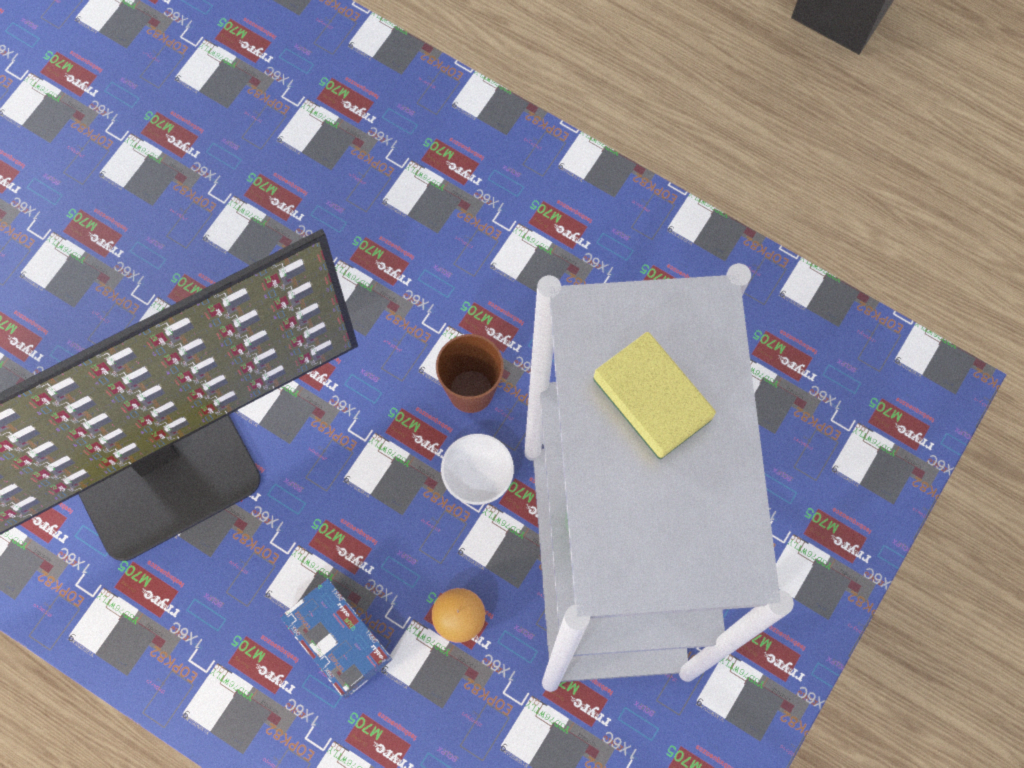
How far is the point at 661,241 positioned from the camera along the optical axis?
1983 millimetres

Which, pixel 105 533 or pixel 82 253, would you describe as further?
pixel 82 253

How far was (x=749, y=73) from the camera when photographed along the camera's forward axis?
304.2 cm

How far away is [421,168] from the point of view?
2.011 meters

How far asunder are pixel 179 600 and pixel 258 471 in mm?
194

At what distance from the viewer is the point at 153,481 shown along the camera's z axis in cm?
186.5

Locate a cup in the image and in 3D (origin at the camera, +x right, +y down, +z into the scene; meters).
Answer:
(469, 371), at (-0.058, -0.017, 1.920)

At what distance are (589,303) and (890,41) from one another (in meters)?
2.038

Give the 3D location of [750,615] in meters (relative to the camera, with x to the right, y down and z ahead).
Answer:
(0.219, 0.212, 1.301)

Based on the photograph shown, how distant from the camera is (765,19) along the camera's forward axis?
3.081 m

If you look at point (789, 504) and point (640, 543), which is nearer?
point (640, 543)

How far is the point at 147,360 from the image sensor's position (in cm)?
152.2

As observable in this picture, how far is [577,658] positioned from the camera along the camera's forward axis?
1798mm

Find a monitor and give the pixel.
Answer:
(169, 401)

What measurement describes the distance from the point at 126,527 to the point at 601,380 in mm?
855

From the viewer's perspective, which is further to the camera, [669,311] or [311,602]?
[311,602]

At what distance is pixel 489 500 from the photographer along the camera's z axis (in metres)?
1.843

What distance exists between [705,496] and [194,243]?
3.274 ft

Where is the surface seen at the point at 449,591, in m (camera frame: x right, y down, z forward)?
(-0.079, 0.262, 1.790)
